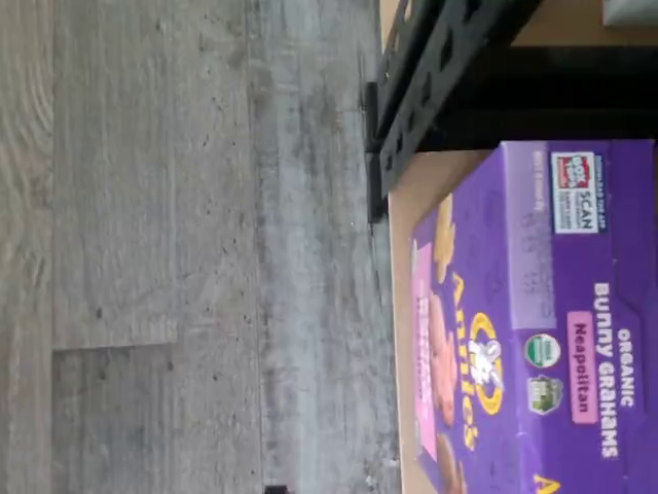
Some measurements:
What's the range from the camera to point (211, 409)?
43.6 centimeters
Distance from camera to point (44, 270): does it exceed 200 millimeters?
Yes
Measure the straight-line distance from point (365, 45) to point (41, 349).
32.5 centimeters
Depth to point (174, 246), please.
44.9 centimeters
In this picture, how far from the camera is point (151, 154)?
45.7 centimeters
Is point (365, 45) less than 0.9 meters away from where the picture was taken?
Yes
